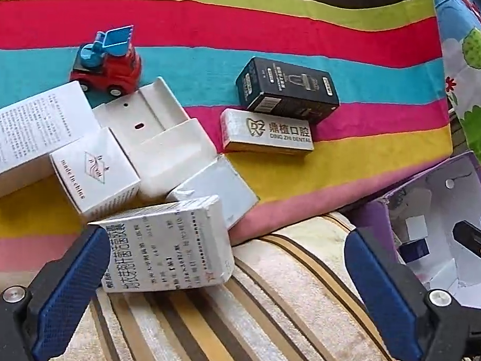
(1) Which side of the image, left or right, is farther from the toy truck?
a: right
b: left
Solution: a
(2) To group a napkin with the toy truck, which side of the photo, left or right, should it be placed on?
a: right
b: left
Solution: b
